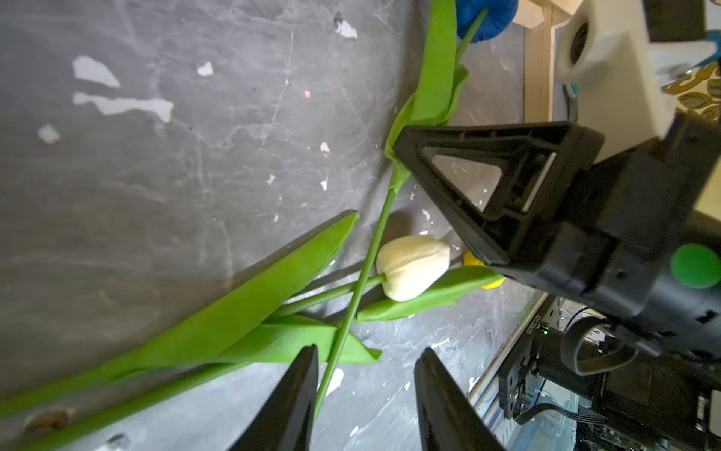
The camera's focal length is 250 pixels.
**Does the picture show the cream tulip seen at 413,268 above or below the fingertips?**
above

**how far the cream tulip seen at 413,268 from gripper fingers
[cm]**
approx. 6 centimeters

